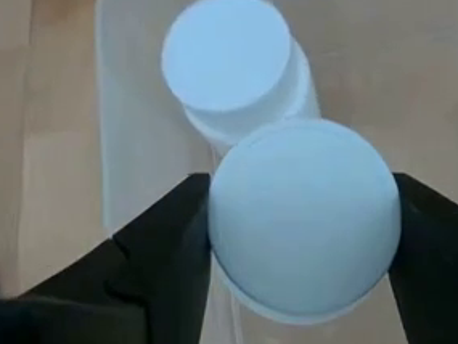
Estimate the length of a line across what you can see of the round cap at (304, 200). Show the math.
True span ≈ 3.5 cm
Edge pixels: (304, 119), (304, 322)
Apparent span = 322 − 119 = 203 px
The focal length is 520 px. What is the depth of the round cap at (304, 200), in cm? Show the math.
Depth = focal length × true span ÷ apparent span = 520 × 3.5 ÷ 203 = 9.0 cm
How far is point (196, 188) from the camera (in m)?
0.09
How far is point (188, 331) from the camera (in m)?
0.06
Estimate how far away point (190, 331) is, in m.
0.06
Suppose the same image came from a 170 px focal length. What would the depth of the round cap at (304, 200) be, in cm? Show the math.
Depth = focal length × true span ÷ apparent span = 170 × 3.5 ÷ 203 = 2.9 cm
